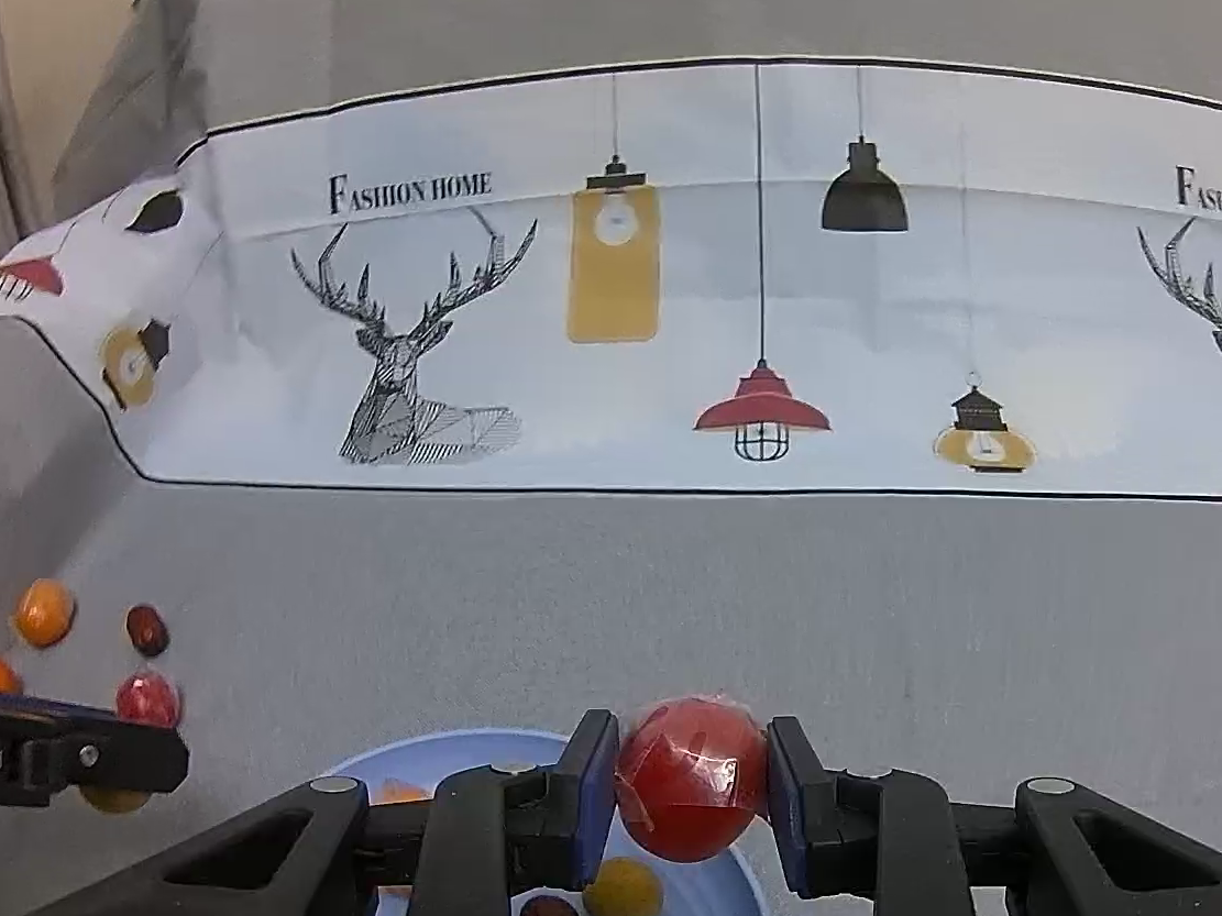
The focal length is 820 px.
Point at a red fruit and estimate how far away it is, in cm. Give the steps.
Pixel: (691, 774)
Edges: (691, 697), (691, 861)
Span in the image = 861 - 697 = 164 px
True span ≈ 2.8 cm
Distance = focal length * true span / span in the image = 820 * 2.8 / 164 = 14.0 cm
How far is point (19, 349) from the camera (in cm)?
37.7
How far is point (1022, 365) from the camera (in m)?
0.495
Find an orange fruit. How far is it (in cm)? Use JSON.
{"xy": [43, 616], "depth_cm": 36.1}
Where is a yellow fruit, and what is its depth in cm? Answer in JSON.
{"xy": [624, 898], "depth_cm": 24.6}
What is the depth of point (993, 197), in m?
0.487
